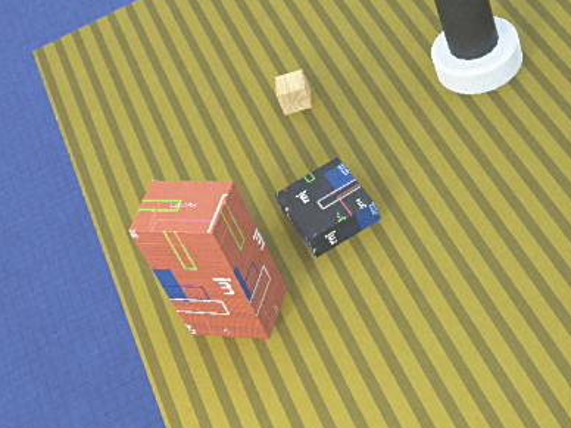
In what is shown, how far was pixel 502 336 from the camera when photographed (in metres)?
1.20

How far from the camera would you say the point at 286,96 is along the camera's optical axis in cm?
147.1

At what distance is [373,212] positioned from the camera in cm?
133.2

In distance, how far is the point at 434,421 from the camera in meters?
1.17

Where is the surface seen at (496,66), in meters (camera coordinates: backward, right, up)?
(-1.392, 0.222, 0.155)

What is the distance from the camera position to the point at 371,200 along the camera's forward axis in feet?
4.34

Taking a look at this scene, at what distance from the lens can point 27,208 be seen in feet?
9.44

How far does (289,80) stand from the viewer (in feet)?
4.86

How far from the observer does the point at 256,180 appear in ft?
4.72
